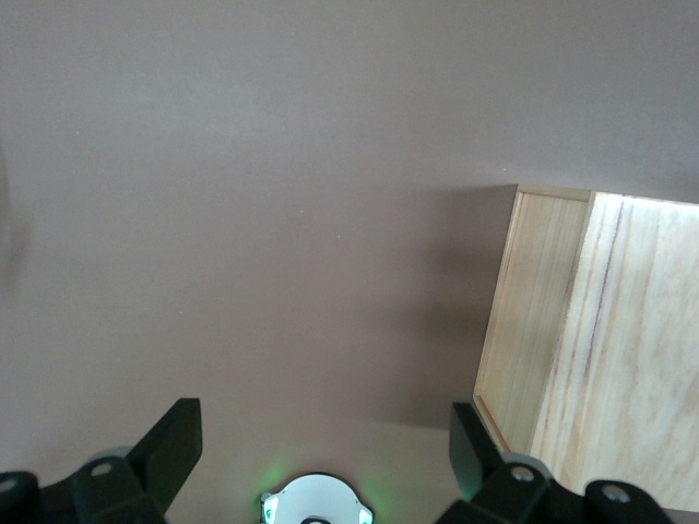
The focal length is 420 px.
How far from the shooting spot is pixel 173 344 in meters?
0.68

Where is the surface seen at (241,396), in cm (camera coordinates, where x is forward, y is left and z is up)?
(69.8, 18.3, -21.5)

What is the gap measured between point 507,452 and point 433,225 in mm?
323

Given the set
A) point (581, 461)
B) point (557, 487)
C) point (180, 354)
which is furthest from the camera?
point (180, 354)

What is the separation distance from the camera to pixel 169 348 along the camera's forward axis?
683 mm

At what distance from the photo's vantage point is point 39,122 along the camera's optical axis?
612 mm

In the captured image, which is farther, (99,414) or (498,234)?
(99,414)

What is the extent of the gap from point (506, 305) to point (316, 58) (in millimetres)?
441

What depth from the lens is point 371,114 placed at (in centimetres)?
60.2

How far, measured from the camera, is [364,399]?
2.280 ft

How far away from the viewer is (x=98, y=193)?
63.3cm

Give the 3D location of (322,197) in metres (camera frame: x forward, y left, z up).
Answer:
(0.628, 0.045, 0.103)

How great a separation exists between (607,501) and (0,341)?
867 millimetres

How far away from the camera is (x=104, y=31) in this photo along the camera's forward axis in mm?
585

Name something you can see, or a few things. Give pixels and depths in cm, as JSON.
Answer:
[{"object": "wooden box", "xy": [590, 372], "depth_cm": 44.9}]

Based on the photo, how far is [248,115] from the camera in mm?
605

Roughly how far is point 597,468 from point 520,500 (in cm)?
47.9

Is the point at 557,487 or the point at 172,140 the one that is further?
the point at 172,140
